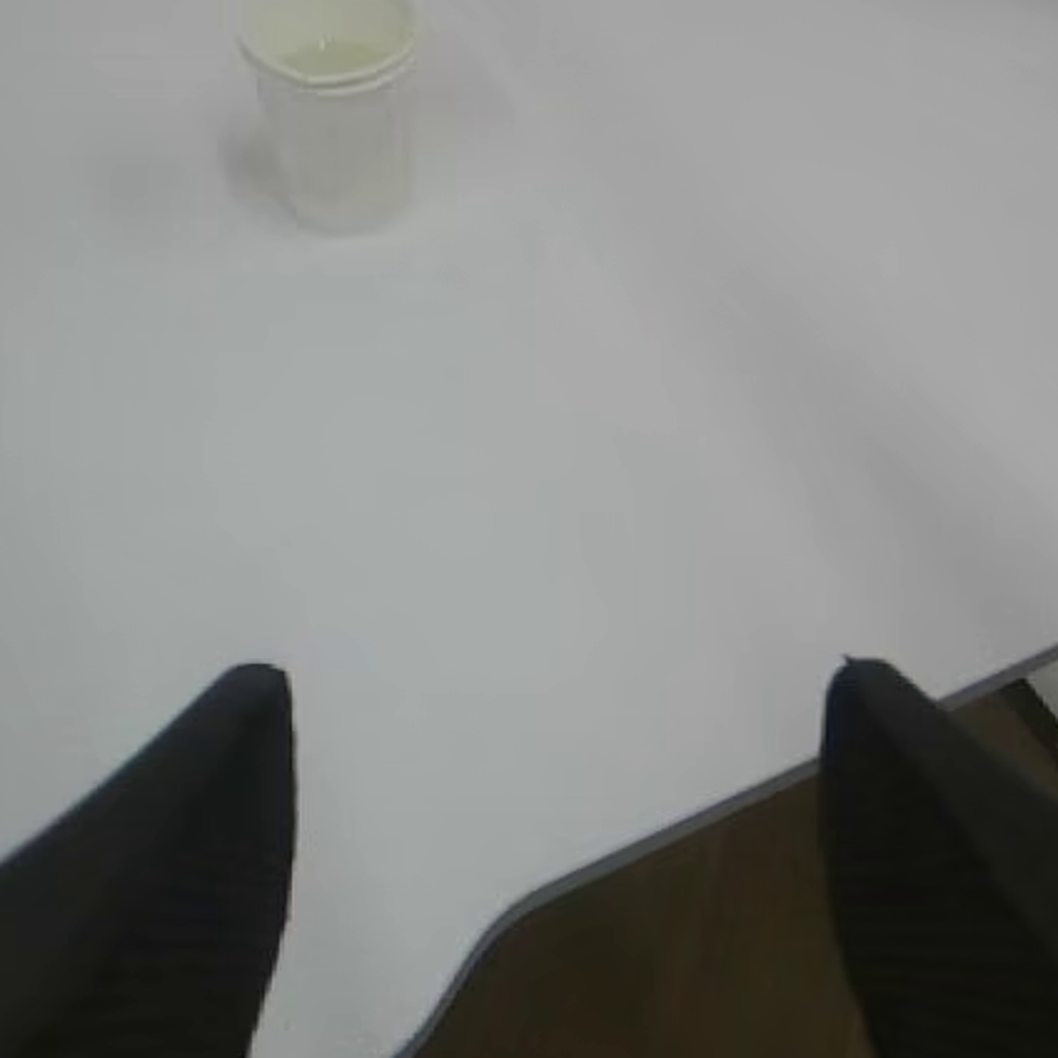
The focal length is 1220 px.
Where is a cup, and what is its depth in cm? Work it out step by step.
Location: (328, 33)
Endpoints: (260, 99), (407, 99)
Size in the image = 407 - 260 = 147 px
True size ~ 5.6 cm
Depth = focal length * true size / size in the image = 1220 * 5.6 / 147 = 46.5 cm
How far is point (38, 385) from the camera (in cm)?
45.3
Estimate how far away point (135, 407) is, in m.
0.448
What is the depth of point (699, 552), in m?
0.414
